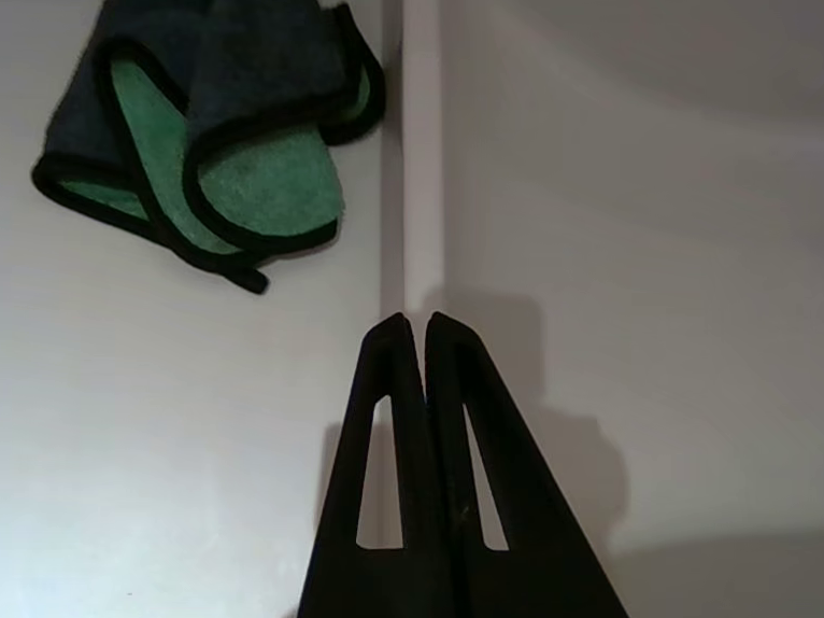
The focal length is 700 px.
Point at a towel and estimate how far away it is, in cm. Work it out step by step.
Position in the image: (229, 78)
Endpoints: (87, 45), (329, 155)
Size in the image = sqrt((329 - 87)^2 + (155 - 45)^2) = 266 px
True size ≈ 11.3 cm
Distance from the camera = focal length * true size / size in the image = 700 * 11.3 / 266 = 29.7 cm
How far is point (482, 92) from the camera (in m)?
0.36
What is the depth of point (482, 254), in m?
0.35
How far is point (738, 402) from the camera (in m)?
0.36
